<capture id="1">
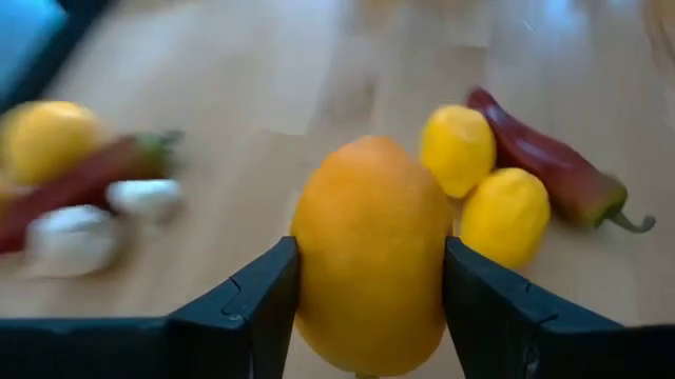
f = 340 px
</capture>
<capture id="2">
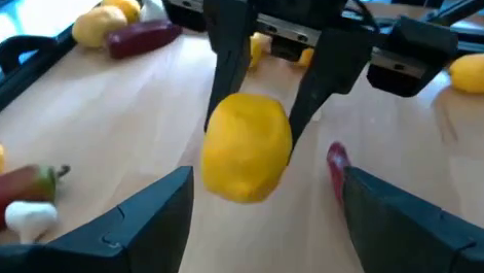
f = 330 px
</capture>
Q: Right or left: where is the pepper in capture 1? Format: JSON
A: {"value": "left"}
